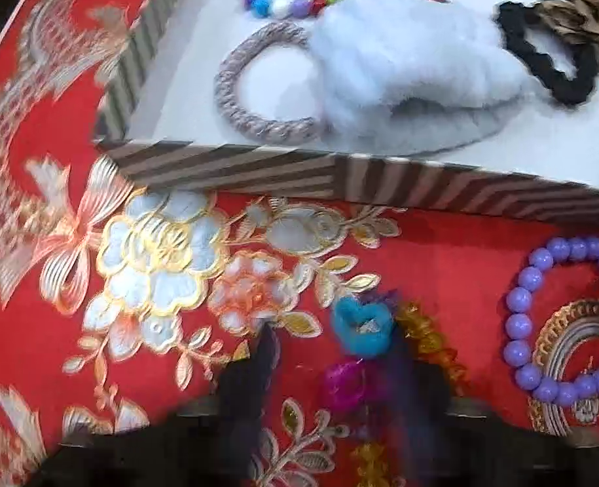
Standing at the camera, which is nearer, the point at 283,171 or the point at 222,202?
the point at 283,171

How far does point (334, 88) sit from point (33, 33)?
21.8 cm

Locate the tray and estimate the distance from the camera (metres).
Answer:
(228,170), 0.125 metres

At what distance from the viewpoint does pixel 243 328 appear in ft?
0.435

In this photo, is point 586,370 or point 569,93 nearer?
point 586,370

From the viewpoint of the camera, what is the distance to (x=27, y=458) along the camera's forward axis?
12.1 cm

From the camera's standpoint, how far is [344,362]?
0.409 ft

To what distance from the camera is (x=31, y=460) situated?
0.396ft

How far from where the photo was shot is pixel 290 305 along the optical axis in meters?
0.134

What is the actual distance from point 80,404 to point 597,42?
0.278 meters

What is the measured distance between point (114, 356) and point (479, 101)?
0.516 feet

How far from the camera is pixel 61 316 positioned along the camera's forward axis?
13.7cm

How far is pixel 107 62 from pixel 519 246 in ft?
0.677

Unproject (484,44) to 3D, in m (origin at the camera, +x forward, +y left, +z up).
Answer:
(0.123, -0.066, 0.072)

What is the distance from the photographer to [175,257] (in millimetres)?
141

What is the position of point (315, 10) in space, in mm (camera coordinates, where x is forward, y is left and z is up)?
(167, -6, 108)

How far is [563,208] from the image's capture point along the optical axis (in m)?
0.117
